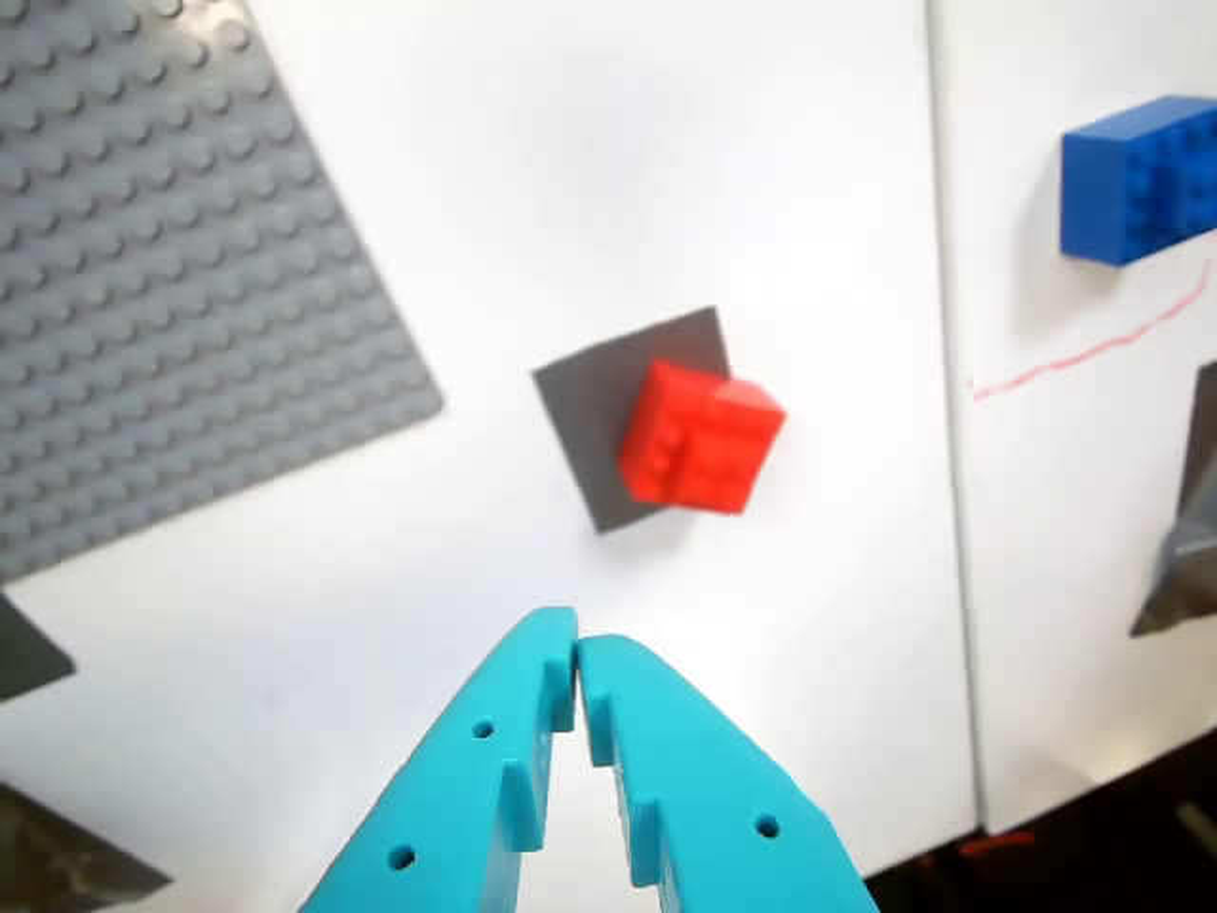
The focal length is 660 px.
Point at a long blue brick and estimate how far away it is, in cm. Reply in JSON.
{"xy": [1143, 174], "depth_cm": 13.9}
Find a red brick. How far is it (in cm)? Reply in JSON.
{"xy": [698, 438], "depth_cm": 14.5}
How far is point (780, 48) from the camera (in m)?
0.133
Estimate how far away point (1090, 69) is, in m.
0.146
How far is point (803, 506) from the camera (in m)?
0.190
